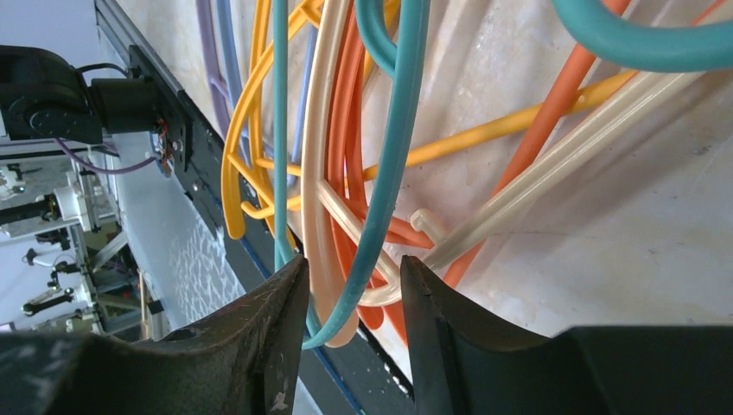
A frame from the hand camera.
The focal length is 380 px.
Depth of point 429,217 from the viewer?
Answer:
5.6 inches
Point 488,246 is how far from the camera?
Answer:
6.5 inches
Could you estimate how far point 372,213 is from the camera?
Answer:
4.9 inches
What's the distance from my viewpoint to point 446,293?
Answer:
4.0 inches
How far back from the lens is point 28,26?
Answer:
22.7 inches
Between point 716,148 and point 360,69, how much farther out is the latter?
Answer:
1.9 inches
